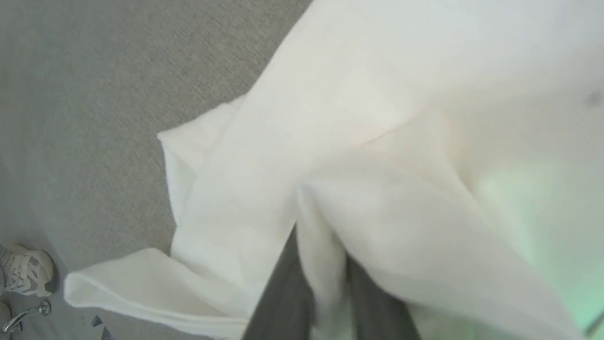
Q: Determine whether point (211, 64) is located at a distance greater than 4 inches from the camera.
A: yep
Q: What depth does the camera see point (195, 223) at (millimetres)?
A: 131 millimetres
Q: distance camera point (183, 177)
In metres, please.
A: 0.131 metres
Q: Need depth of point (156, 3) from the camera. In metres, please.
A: 0.151 metres
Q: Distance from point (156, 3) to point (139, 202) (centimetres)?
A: 10.7 centimetres
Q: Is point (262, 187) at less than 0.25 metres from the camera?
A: yep
